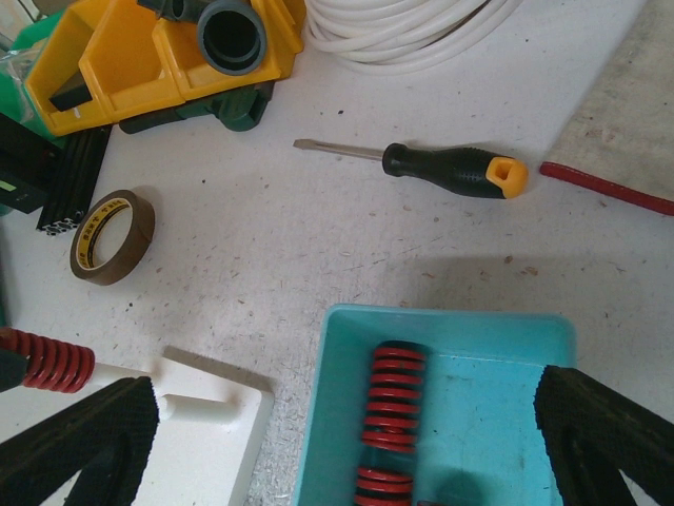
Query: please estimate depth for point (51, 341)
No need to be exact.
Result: roughly 9 inches
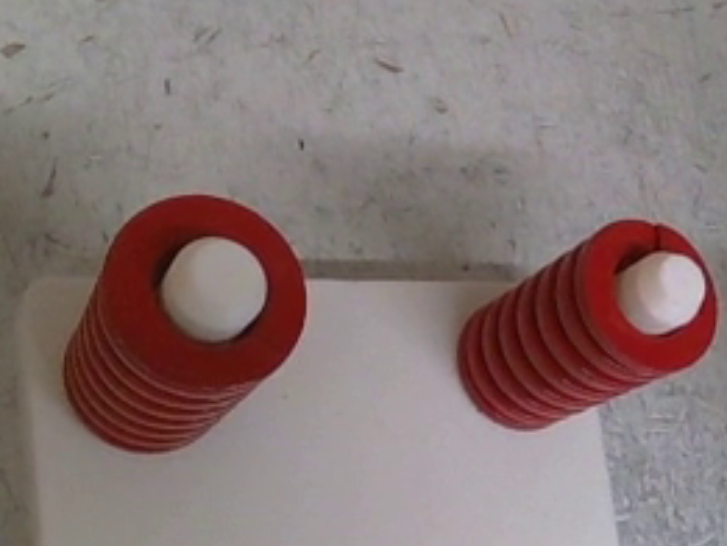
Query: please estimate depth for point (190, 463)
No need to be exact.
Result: roughly 8 inches
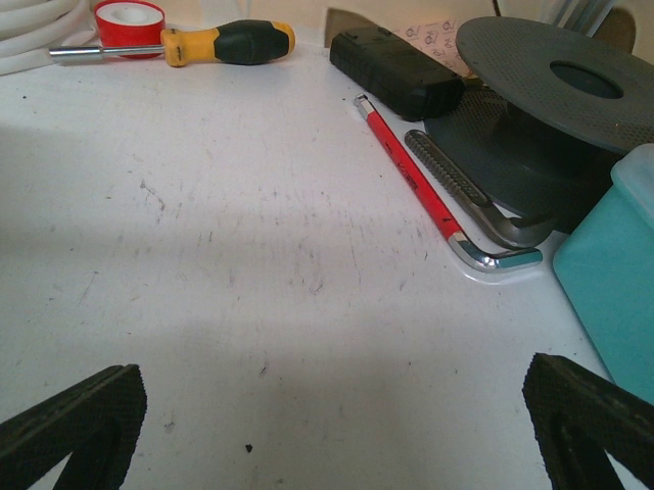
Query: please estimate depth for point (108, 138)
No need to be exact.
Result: roughly 10 inches
